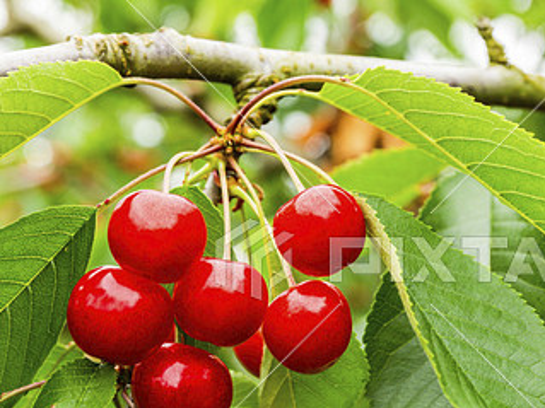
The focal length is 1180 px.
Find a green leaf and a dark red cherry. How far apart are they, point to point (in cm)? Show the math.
Green leaf: pixel (508, 174), depth ≈ 23.9 cm
Dark red cherry: pixel (118, 314), depth ≈ 22.7 cm
Gap in the image plane ≈ 8.1 cm
Depth gap = 23.9 - 22.7 = 1.2 cm
Distance = sqrt(gap in the image plane^2 + depth gap^2) = sqrt(8.1^2 + 1.2^2) = 8.2 cm
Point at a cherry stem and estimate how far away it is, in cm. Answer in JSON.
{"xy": [260, 215], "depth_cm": 25.3}
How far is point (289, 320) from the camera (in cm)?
23.4
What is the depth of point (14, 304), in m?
0.25
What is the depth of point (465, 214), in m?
0.29
